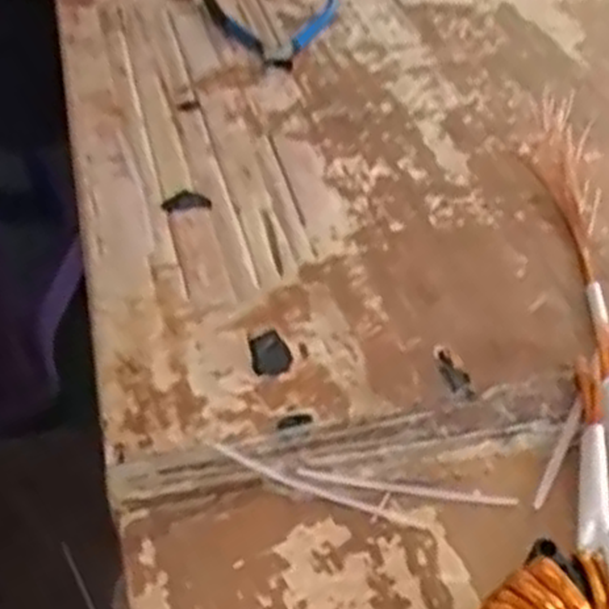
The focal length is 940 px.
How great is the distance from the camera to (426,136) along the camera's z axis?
2.363ft

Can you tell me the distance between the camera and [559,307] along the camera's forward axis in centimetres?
57.5

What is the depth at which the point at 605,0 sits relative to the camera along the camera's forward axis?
91.7 centimetres

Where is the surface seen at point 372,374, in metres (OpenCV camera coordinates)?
(0.039, 0.040, 0.532)

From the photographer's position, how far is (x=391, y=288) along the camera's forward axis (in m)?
0.588

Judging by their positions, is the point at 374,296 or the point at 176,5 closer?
the point at 374,296

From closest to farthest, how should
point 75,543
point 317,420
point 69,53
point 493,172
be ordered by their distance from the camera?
point 317,420, point 493,172, point 69,53, point 75,543

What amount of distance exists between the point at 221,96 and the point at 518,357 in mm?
360

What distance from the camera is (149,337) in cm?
55.0

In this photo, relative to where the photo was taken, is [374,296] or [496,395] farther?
[374,296]

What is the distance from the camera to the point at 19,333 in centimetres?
146.3

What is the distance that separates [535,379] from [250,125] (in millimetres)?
322

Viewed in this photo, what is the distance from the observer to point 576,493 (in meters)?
0.472

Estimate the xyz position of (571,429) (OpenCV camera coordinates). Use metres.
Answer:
(0.144, 0.068, 0.501)

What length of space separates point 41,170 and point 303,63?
63.2 cm

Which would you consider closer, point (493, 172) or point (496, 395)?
point (496, 395)

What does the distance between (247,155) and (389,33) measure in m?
0.238

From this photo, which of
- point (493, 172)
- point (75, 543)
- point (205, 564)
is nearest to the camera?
point (205, 564)

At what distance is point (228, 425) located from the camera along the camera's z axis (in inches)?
19.80

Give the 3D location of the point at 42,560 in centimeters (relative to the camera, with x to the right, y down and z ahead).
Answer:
(-29.2, 28.8, 107.0)

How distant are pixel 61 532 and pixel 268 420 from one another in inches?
26.56

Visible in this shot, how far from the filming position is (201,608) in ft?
1.412

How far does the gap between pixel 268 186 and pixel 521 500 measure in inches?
11.99
